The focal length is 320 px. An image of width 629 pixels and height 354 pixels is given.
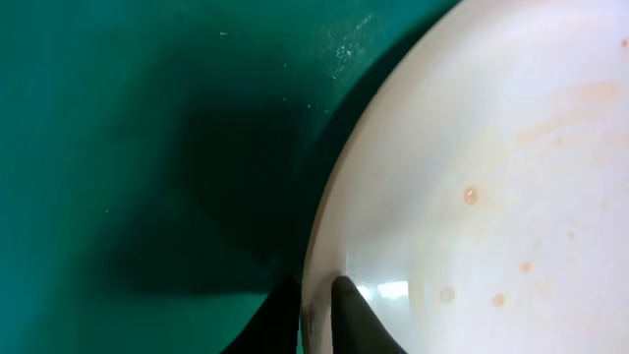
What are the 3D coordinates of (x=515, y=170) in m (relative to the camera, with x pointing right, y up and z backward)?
(0.062, 0.002, -0.099)

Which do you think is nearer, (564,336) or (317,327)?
(317,327)

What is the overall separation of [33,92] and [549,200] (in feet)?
0.501

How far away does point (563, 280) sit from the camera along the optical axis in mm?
111

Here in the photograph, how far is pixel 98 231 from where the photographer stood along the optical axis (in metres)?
0.091

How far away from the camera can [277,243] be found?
98mm

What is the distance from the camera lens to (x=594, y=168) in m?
0.103

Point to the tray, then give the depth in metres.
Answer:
[472,157], 0.096 metres

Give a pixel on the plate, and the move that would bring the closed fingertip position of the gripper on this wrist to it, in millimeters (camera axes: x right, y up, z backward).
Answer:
(491, 177), offset (55, 34, -3)

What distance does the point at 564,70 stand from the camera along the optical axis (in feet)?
0.308

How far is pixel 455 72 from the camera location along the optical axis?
3.50 inches

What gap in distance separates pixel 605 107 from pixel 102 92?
0.485 feet

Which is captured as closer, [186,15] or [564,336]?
[186,15]

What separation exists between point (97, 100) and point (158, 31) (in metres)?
0.024

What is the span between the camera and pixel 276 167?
93mm

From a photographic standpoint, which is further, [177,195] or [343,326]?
[177,195]

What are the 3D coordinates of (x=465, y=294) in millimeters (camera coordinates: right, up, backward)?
(49, -38, -104)

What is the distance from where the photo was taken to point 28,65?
0.079 meters

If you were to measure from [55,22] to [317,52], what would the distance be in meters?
0.066
